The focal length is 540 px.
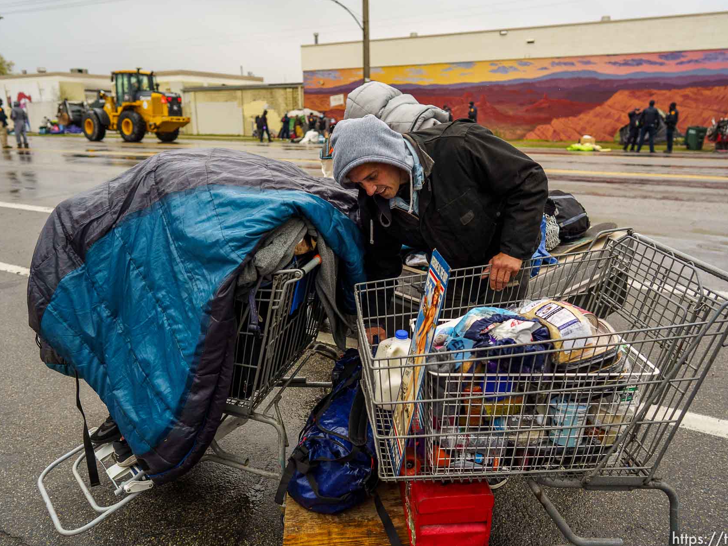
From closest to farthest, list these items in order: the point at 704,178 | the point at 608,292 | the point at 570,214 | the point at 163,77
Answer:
1. the point at 608,292
2. the point at 570,214
3. the point at 704,178
4. the point at 163,77

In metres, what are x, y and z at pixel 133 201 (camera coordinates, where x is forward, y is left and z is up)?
(2.18, 0.92, 0.28)

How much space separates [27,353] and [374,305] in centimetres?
289

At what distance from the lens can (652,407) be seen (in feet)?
10.4

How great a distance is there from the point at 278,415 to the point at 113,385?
0.68 meters

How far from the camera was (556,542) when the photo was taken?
2279mm

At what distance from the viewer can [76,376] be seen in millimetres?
2401

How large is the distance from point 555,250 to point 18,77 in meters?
57.9

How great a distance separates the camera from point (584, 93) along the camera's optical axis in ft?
94.7

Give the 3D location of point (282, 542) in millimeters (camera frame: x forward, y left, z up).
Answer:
(2260, 337, -1125)

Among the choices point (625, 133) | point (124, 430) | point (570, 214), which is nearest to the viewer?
point (124, 430)

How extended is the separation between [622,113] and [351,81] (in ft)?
54.7

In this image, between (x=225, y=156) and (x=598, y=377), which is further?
(x=225, y=156)

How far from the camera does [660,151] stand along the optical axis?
864 inches

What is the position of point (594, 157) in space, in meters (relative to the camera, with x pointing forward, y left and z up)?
(18.07, -7.88, 3.94)

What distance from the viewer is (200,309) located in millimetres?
1983

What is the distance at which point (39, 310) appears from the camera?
225 cm

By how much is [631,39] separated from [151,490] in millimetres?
31938

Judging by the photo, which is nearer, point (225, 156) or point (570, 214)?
point (225, 156)

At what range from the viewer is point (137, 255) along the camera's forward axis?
2.14 meters

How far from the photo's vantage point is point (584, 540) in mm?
1974

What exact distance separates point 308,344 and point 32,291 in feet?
4.08

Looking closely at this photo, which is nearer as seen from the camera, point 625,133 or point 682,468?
point 682,468
